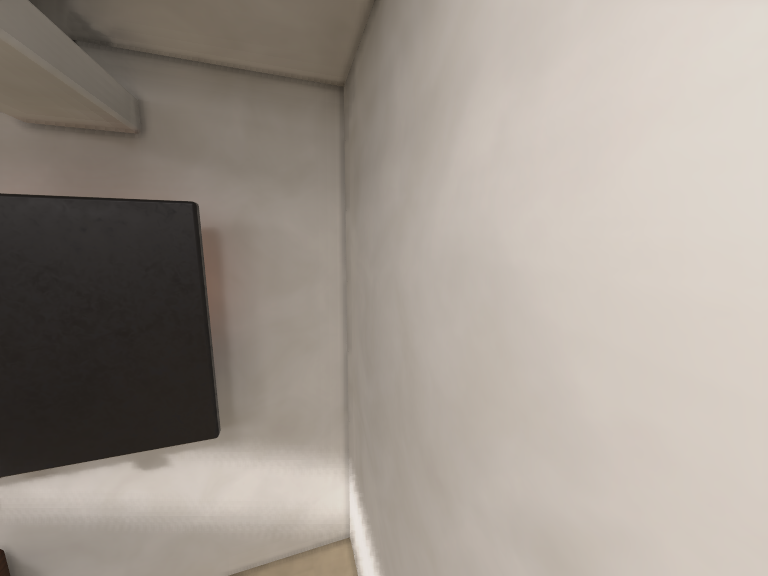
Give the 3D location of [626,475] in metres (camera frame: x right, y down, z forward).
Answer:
(0.236, 0.182, 0.278)

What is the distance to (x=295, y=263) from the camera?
1.546 metres

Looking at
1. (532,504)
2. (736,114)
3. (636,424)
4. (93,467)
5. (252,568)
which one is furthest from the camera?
(252,568)

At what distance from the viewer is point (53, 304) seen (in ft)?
3.426

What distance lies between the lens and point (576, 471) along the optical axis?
1.075ft

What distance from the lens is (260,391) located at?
1599 millimetres

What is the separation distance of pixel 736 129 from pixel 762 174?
3.7 cm

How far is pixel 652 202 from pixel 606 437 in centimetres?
23.3

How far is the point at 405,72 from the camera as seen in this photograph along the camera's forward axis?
0.732 meters

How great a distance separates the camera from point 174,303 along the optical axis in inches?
45.77

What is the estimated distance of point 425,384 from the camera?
2.300ft

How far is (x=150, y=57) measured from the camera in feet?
4.019

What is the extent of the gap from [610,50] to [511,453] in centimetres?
50.1

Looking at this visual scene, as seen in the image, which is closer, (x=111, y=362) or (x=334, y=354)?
(x=111, y=362)

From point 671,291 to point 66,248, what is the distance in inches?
63.12

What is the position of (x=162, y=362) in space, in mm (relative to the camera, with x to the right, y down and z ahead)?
(-919, 309, 1183)

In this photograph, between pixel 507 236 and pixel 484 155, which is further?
pixel 484 155

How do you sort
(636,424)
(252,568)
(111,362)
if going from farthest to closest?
1. (252,568)
2. (111,362)
3. (636,424)

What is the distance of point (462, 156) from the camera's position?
512 millimetres

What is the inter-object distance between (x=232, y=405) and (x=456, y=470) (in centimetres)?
141.4

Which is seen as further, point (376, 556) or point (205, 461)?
point (205, 461)

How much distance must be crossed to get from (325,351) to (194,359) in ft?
2.157

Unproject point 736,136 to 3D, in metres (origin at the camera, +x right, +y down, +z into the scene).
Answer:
(0.247, -0.106, 0.200)
